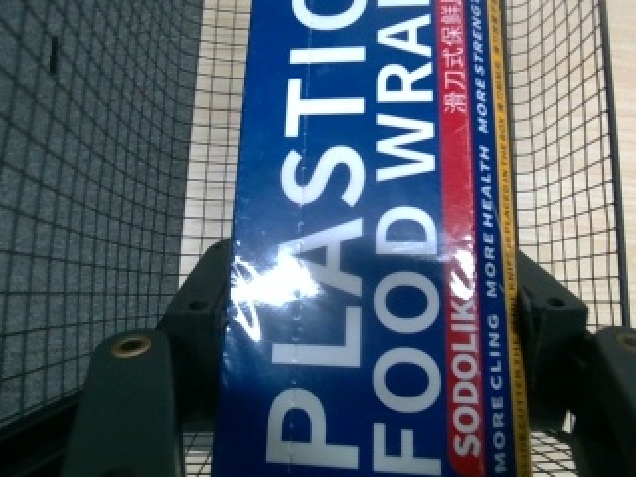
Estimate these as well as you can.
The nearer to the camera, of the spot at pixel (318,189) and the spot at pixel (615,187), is the spot at pixel (318,189).
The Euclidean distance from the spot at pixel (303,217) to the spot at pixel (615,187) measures eight inches.
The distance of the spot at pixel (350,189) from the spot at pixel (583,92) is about fifteen inches.
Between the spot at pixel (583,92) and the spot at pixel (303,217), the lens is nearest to the spot at pixel (303,217).
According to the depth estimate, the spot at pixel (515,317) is three inches from the camera.
